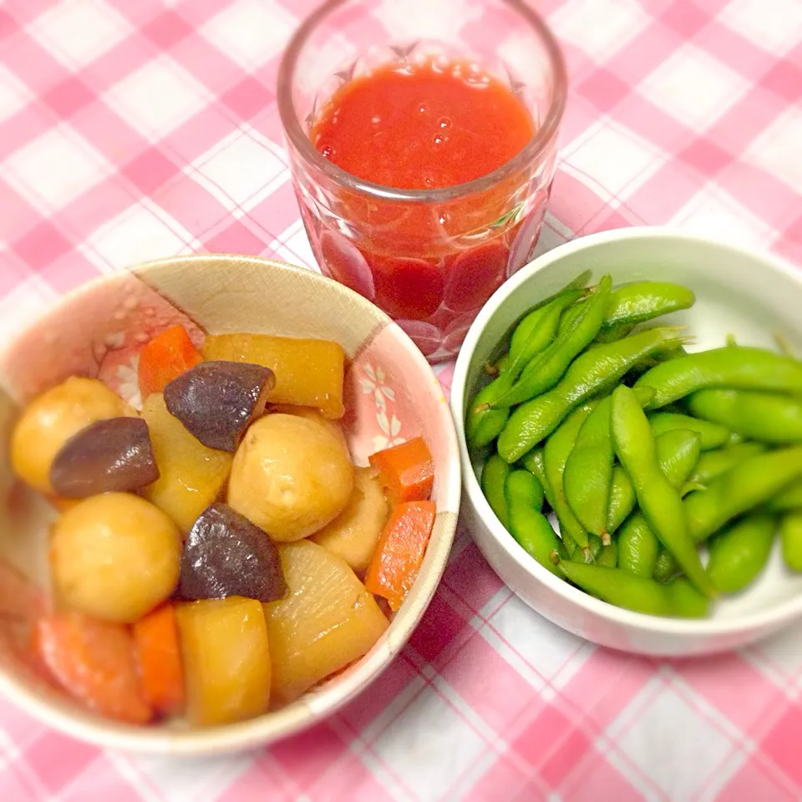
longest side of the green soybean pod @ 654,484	6.2 cm
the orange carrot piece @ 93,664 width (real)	2.2 cm
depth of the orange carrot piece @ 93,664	31.2 cm
